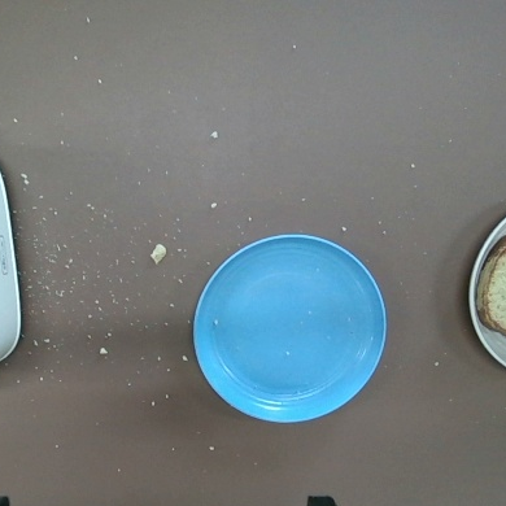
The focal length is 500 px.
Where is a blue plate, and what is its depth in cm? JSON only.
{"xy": [289, 321], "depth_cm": 53.1}
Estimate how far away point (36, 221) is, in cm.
51.9
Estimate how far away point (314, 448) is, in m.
0.565
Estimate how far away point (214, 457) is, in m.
0.569
